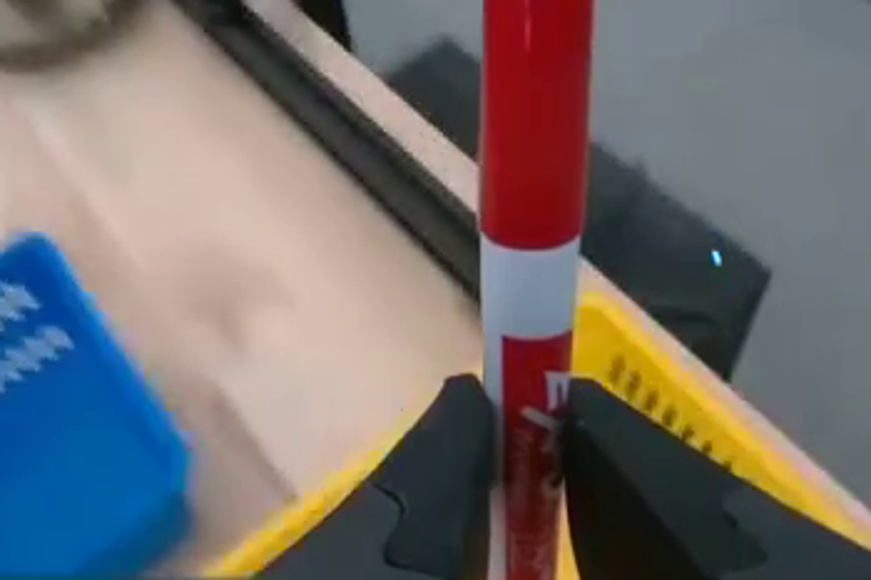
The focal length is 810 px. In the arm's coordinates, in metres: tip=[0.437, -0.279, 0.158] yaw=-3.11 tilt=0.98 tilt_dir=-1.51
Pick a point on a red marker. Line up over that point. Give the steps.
Red marker: pixel (536, 38)
Going straight down, the gripper lands at: (523, 402)
Offset right in the image ≈ 0.000 m
Offset up in the image ≈ 0.014 m
Image right, in the arm's axes = (cos(yaw), sin(yaw)) = (cos(-3.11), sin(-3.11)) = (-1.000, -0.032)
Image up, in the arm's axes = (-sin(yaw), cos(yaw)) = (0.032, -1.000)
Move = offset right × image right + offset up × image up = 0.000 × (-1.000, -0.032) + 0.014 × (0.032, -1.000) = (0.000, -0.014) m
Goal = tip + move = (0.437, -0.279) + (0.000, -0.014) = (0.437, -0.293) m
Distance to move = √(0.000² + (-0.014)²) = 0.014 m
Lined up to begin with (within 0.02 m)? 0.014 < 0.02, so yes
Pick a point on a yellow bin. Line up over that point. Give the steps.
Yellow bin: pixel (705, 424)
Going straight down, the gripper lands at: (523, 402)
Offset right in the image ≈ 0.057 m
Offset up in the image ≈ 0.046 m (measured in the arm's xy plane; from this camera angle, the point appears below the landing spot)
Image right, in the arm's axes = (cos(yaw), sin(yaw)) = (cos(-3.11), sin(-3.11)) = (-1.000, -0.032)
Image up, in the arm's axes = (-sin(yaw), cos(yaw)) = (0.032, -1.000)
Move = offset right × image right + offset up × image up = 0.057 × (-1.000, -0.032) + 0.046 × (0.032, -1.000) = (-0.056, -0.048) m
Goal = tip + move = (0.437, -0.279) + (-0.056, -0.048) = (0.381, -0.327) m
Distance to move = √((-0.056)² + (-0.048)²) = 0.074 m
Lined up to begin with (within 0.02 m)? 0.074 ≥ 0.02, so no
